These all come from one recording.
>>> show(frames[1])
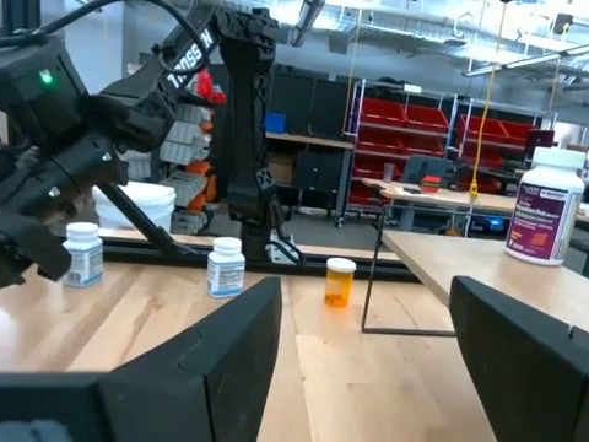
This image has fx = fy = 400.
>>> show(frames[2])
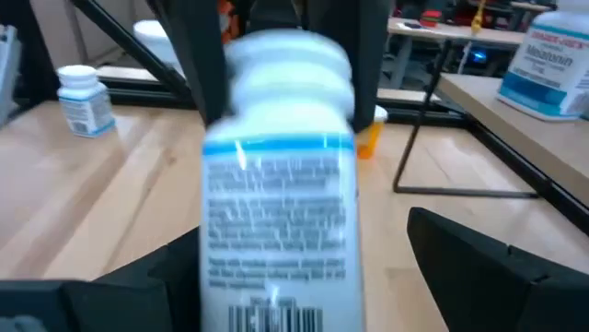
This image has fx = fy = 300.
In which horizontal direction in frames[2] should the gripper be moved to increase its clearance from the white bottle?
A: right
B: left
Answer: A
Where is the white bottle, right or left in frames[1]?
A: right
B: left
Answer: A
